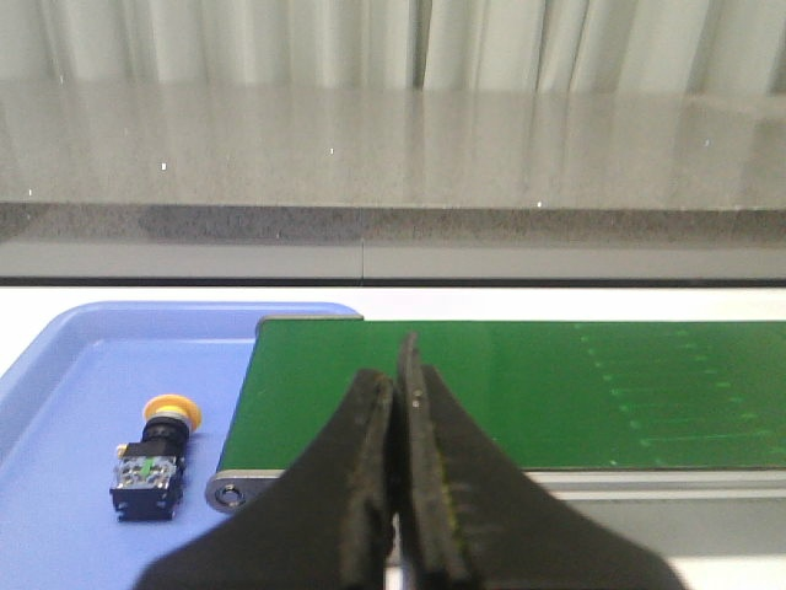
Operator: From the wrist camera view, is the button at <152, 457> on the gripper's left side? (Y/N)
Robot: Y
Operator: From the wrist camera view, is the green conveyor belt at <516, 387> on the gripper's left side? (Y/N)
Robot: N
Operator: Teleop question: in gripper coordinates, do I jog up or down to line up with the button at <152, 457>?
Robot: Move the gripper down.
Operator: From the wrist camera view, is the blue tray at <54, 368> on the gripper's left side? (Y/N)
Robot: Y
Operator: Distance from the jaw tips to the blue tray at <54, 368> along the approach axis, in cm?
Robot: Looks like 32.4 cm.
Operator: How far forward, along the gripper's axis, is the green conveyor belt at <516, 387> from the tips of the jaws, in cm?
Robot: Still 23.6 cm.
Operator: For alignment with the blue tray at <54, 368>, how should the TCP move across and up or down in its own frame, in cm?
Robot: Go 25.8 cm left and 16.5 cm down.
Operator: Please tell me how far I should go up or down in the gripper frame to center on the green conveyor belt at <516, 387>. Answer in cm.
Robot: Shift 13.2 cm down.
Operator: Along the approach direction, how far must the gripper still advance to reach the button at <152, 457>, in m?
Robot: I'd say 0.213 m.
